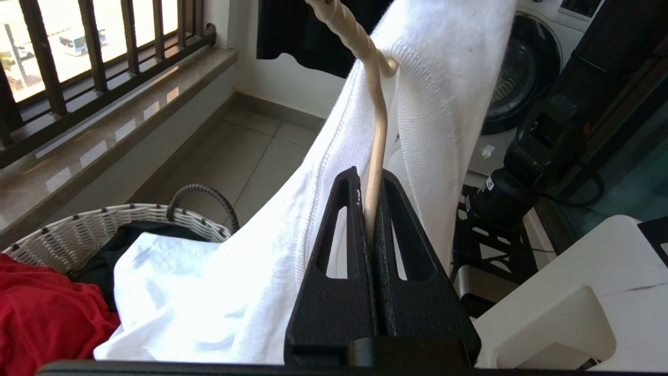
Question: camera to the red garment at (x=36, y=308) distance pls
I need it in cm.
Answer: 39.4 cm

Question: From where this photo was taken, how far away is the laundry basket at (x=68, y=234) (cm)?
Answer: 53.5 cm

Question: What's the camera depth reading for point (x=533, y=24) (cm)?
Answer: 124.2 cm

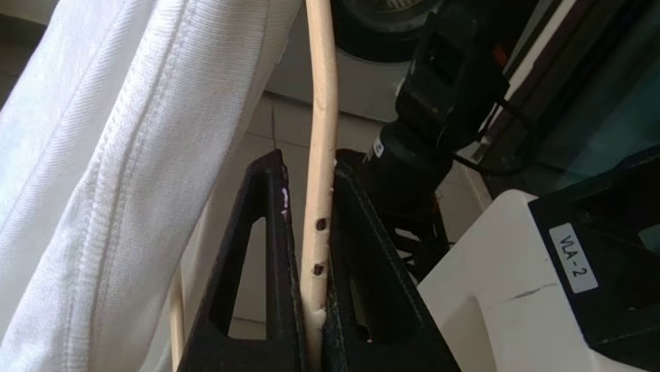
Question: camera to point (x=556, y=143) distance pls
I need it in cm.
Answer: 178.7 cm

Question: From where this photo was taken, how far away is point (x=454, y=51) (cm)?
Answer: 54.2 cm

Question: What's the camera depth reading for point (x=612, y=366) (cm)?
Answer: 24.2 cm

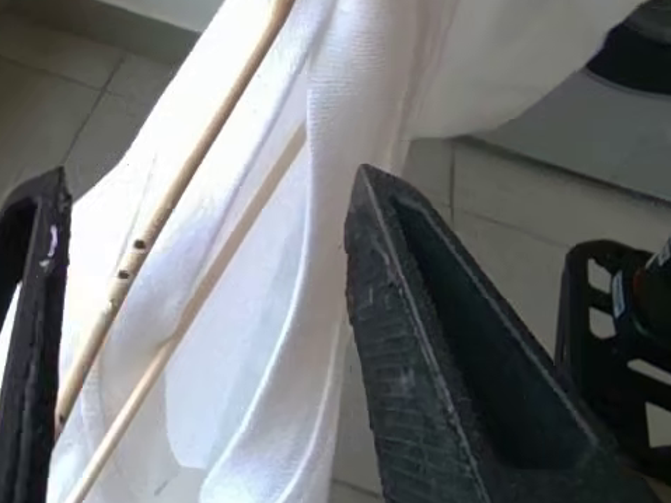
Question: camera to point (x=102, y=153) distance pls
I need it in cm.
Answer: 136.0 cm

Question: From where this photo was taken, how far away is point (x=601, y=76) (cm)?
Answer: 157.4 cm

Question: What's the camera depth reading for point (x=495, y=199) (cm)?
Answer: 161.1 cm

